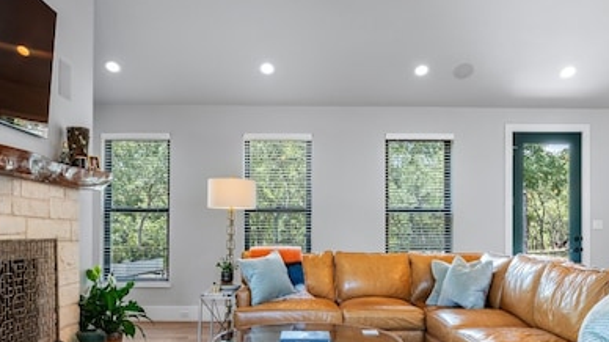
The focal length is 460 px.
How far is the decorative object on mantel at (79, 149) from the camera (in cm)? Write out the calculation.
Opposite edges: (78, 126), (78, 166)
True size ~ 28.8 cm
Apparent size = 166 - 126 = 40 px
Depth = focal length * true size / apparent size = 460 * 28.8 / 40 = 331.2 cm
